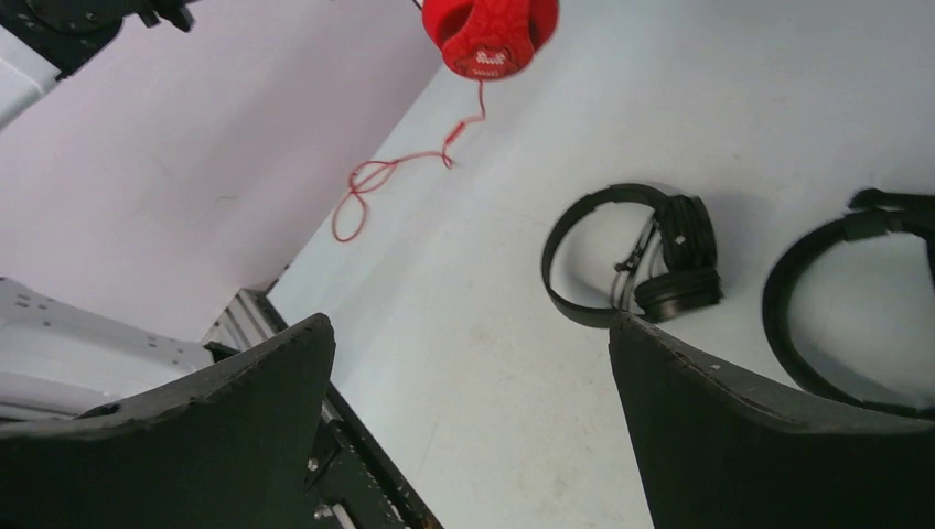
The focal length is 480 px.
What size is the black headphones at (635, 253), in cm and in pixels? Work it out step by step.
Real size: about 16.2 cm
Edges: (541, 266), (715, 243)
Size in the image = sqrt((715 - 541)^2 + (266 - 243)^2) = 176 px
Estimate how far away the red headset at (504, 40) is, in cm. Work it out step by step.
Real size: about 7.4 cm
Edges: (432, 40), (547, 40)
Size in the image = 547 - 432 = 115 px
Distance from the camera = focal length * real size / size in the image = 480 * 7.4 / 115 = 30.9 cm
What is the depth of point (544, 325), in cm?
48.9
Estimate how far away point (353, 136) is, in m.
0.84
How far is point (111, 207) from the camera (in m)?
0.66
